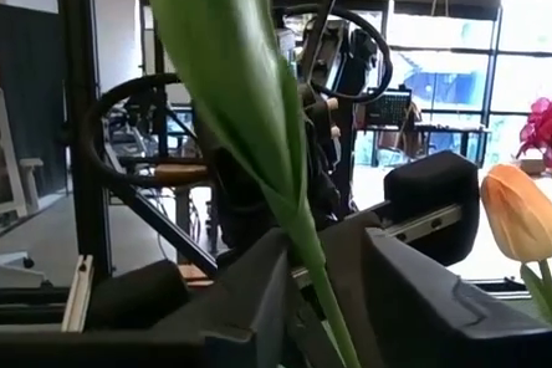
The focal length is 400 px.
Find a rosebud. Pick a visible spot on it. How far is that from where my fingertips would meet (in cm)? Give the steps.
Where the fingertips would meet: pixel (335, 249), depth ≈ 10.9 cm
Rosebud: pixel (525, 216), depth ≈ 17.6 cm
Forward = object depth - fingertip depth = 17.6 - 10.9 = 6.7 cm
Right of the fingertips ≈ 9.0 cm
Down from the fingertips ≈ -0.3 cm
Distance = √(forward² + right² + down²) = √(6.7² + 9.0² + (-0.3)²) = 11.2 cm
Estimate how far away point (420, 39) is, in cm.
450.2
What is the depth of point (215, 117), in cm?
9.1
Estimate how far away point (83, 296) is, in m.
0.547
